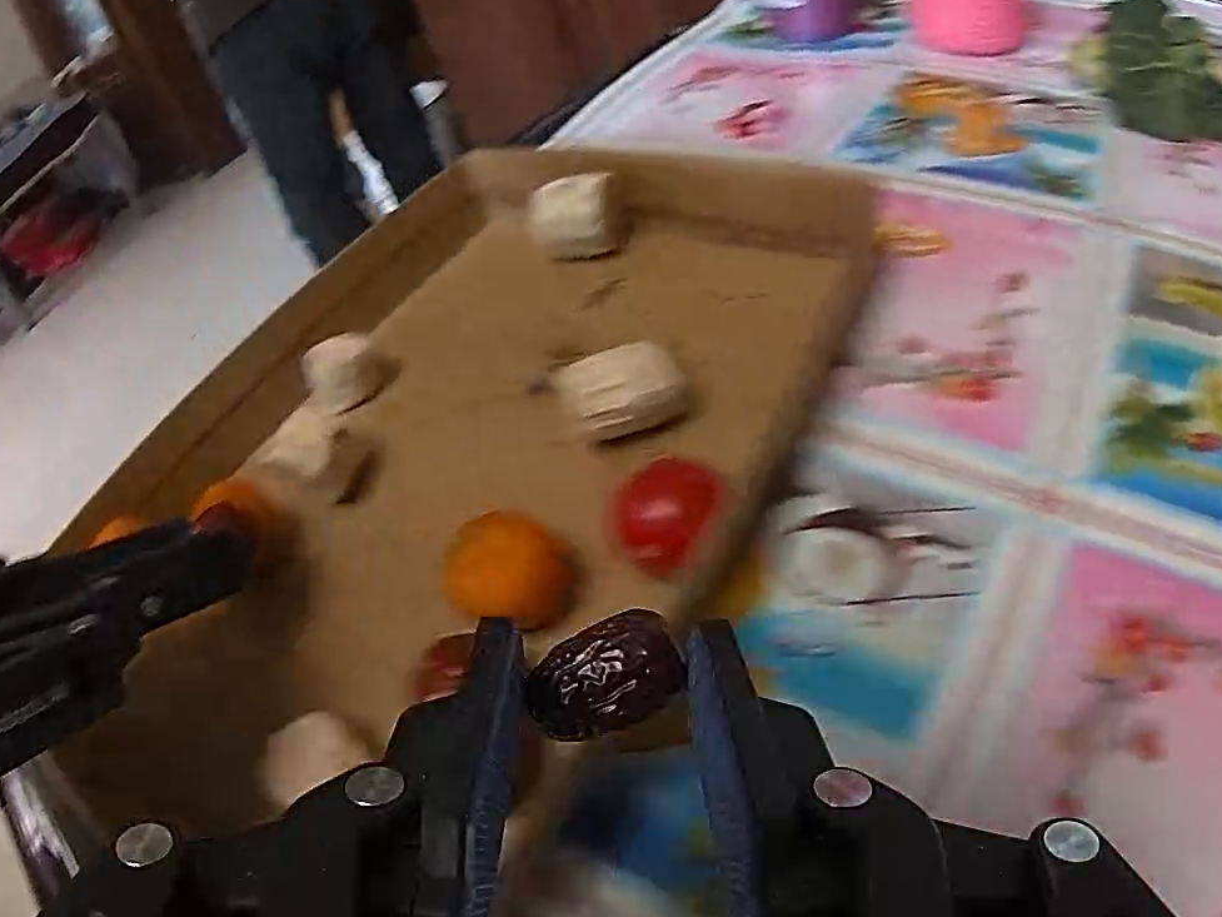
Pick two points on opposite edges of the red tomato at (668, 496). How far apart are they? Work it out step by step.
Real span ≈ 2.9 cm
Edge pixels: (630, 560), (689, 461)
Span in the image = √((689 - 630)² + (560 - 461)²) = 115 px
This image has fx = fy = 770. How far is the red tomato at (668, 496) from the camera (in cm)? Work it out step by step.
Depth = focal length × real span / span in the image = 770 × 2.9 / 115 = 19.4 cm
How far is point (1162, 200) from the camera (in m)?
0.260
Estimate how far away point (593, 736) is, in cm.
12.4
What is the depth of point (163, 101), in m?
3.000
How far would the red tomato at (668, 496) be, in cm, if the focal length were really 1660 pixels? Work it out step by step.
Depth = focal length × real span / span in the image = 1660 × 2.9 / 115 = 41.9 cm
